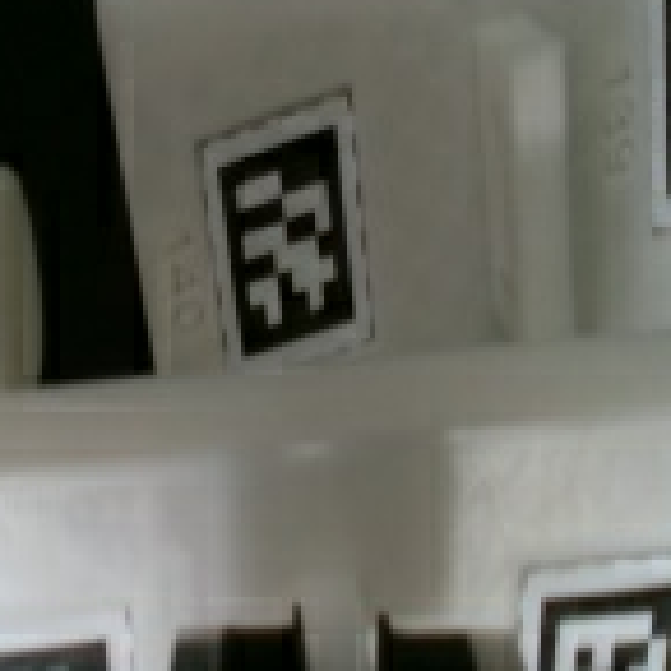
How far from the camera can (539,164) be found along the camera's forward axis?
10.6 centimetres

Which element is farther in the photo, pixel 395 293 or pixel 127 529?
pixel 395 293

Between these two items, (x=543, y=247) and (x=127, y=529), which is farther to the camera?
(x=543, y=247)

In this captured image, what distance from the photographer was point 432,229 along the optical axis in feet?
0.409

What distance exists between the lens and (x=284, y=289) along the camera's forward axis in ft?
0.407

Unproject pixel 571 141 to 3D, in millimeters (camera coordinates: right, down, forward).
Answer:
(39, -18, 125)

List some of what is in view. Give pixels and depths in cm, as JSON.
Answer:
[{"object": "tagged panel", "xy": [289, 238], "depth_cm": 12.2}]

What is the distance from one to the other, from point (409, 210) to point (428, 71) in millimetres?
13

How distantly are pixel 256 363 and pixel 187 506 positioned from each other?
52 mm

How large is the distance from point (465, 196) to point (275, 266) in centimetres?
3.3

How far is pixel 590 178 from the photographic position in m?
0.126

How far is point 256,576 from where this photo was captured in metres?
0.078

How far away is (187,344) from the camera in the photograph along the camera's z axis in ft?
0.407

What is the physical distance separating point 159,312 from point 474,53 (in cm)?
5.7

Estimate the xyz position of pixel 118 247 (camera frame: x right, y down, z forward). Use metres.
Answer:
(-0.040, -0.009, 0.132)

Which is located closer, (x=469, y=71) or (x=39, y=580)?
(x=39, y=580)

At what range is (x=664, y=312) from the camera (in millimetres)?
132

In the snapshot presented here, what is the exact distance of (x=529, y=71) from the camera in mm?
103
